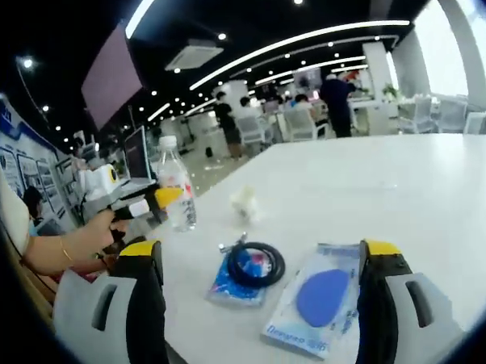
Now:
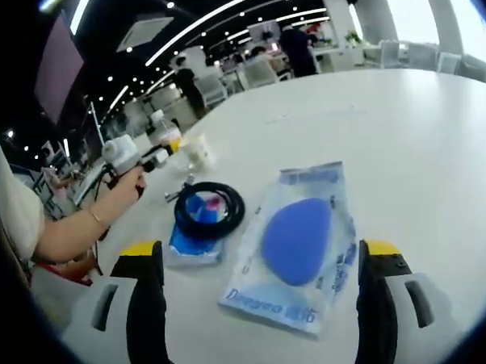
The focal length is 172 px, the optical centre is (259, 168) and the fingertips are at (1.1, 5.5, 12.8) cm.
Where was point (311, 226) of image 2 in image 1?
[334, 289]
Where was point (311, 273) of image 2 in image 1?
[328, 319]
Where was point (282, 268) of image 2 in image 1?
[309, 314]
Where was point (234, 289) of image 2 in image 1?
[272, 325]
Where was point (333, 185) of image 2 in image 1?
[355, 260]
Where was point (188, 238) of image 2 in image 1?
[237, 284]
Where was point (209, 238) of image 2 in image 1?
[254, 286]
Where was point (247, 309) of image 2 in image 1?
[281, 339]
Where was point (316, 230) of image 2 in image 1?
[337, 292]
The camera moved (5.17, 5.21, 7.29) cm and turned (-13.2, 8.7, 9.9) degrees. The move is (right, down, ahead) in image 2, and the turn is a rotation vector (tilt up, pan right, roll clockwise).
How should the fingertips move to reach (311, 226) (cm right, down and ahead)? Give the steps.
In image 1: (334, 289)
Lens distortion: too large to triangulate
Depth by eye ≈ 18.4 cm
Right of the camera ≈ 6.0 cm
Down from the camera ≈ 6.7 cm
Offset = (right, down, depth) - fingertips = (6.0, 6.7, 18.4) - (1.1, 5.5, 12.8) = (4.9, 1.2, 5.6) cm
Between the fingers? no
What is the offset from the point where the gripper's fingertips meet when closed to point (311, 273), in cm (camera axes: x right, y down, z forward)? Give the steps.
In image 1: (328, 319)
Lens distortion: too large to triangulate
Depth by eye ≈ 14.2 cm
Right of the camera ≈ 5.2 cm
Down from the camera ≈ 10.5 cm
Offset = (right, down, depth) - fingertips = (5.2, 10.5, 14.2) - (1.1, 5.5, 12.8) = (4.1, 5.0, 1.4) cm
Between the fingers? no
